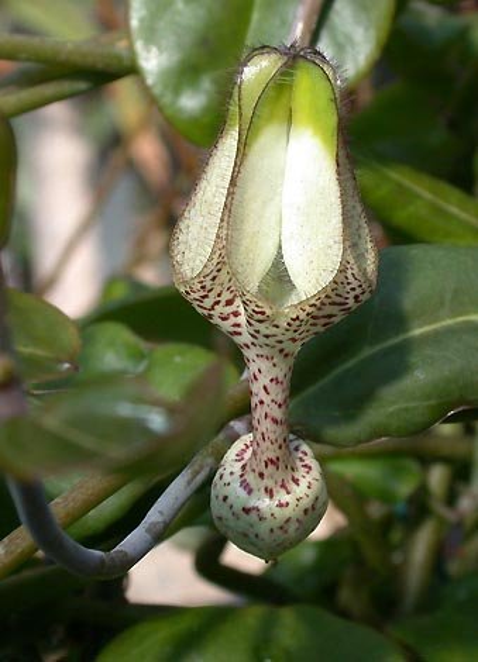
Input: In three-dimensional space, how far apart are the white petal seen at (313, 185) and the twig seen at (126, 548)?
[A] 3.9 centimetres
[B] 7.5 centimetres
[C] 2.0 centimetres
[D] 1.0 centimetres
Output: A
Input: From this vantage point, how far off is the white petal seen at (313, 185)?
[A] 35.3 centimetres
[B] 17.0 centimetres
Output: B
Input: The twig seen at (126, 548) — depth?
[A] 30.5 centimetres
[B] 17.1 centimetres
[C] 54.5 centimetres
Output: B
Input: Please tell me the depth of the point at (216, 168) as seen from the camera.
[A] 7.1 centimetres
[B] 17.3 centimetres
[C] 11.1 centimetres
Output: B
